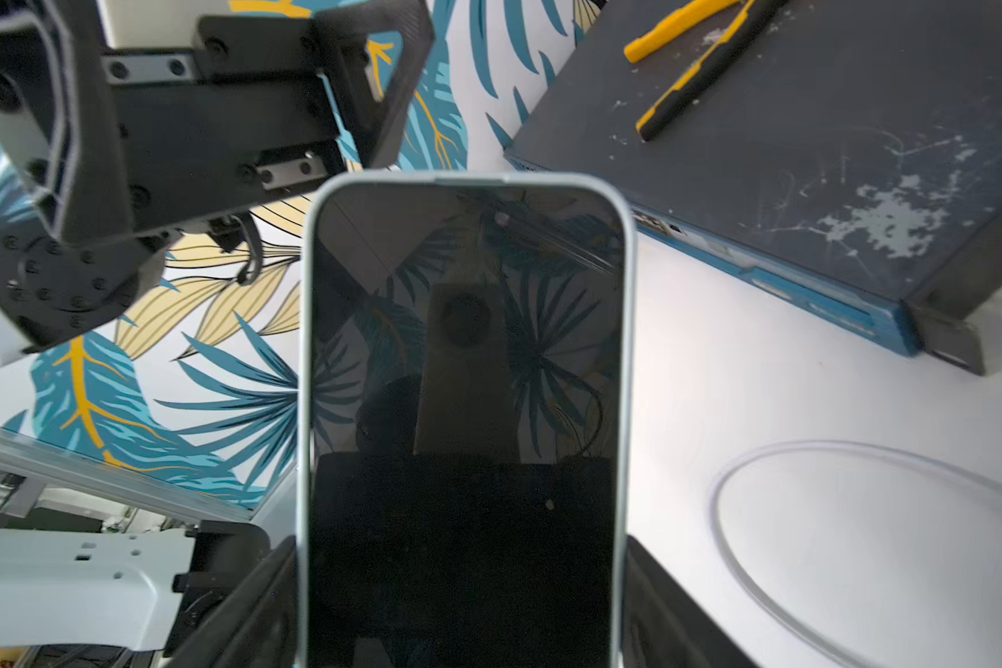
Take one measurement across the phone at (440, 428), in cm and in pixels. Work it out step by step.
Real size ≈ 7.2 cm
Edge pixels: (301, 426), (627, 432)
Apparent size = √((627 - 301)² + (432 - 426)²) = 326 px
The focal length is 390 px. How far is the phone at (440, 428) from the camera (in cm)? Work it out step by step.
Distance from the camera = focal length · real size / apparent size = 390 · 7.2 / 326 = 8.6 cm
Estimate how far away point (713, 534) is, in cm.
19.9
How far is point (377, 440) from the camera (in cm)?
8.6
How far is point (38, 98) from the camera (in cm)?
11.4
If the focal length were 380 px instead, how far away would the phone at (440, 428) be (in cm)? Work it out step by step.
Distance from the camera = focal length · real size / apparent size = 380 · 7.2 / 326 = 8.4 cm
